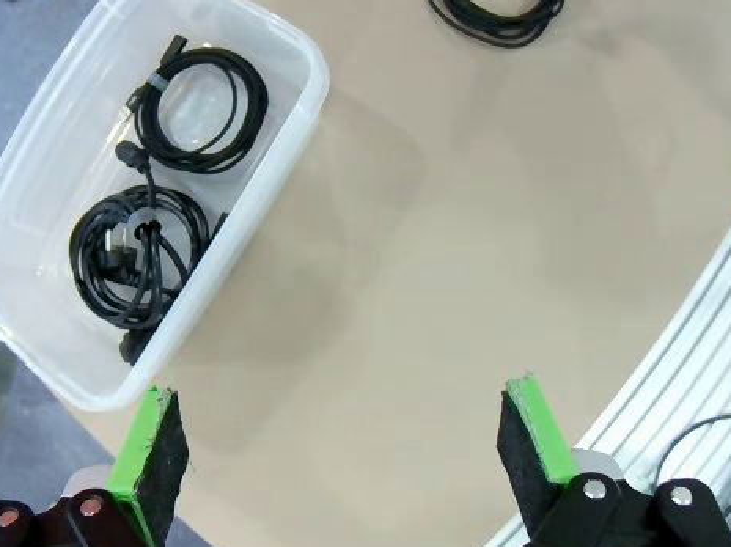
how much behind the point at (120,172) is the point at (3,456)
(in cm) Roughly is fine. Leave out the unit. 96
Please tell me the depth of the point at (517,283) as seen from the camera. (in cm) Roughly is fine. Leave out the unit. 48
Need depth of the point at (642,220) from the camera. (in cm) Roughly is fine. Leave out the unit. 47
